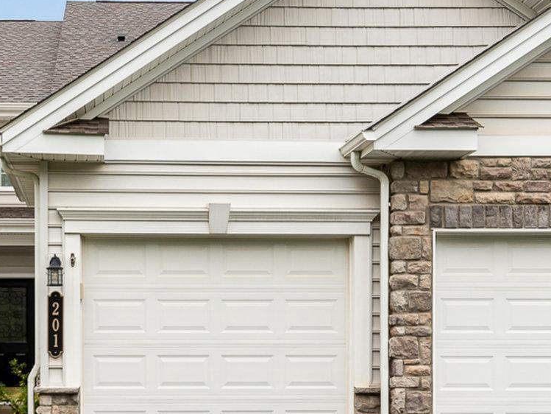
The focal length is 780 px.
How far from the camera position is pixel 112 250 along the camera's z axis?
295 inches

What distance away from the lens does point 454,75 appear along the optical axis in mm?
7489

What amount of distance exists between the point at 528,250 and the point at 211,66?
11.5 feet

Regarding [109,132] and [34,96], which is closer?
[109,132]

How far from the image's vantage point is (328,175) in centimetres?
792

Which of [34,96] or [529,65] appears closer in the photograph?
[529,65]

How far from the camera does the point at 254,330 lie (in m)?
7.64

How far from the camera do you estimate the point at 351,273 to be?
25.9 feet

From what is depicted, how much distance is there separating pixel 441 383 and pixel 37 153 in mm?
4365

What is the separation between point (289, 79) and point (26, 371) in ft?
23.4

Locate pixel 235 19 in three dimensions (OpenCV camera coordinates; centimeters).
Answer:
(-44, -183, 799)

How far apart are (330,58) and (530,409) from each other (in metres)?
3.91

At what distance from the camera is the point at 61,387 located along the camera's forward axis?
7070 mm

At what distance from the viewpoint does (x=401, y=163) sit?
25.4 feet

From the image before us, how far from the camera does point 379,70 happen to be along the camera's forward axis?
27.6ft

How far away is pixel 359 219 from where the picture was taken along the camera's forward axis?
7902 millimetres

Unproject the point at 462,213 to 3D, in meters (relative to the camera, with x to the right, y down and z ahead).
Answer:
(1.68, 0.09, 7.76)

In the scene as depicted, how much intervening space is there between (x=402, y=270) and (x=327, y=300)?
2.53 feet

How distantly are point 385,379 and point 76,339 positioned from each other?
2.94 m

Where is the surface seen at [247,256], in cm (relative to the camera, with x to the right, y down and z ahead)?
(-29, 49, 774)
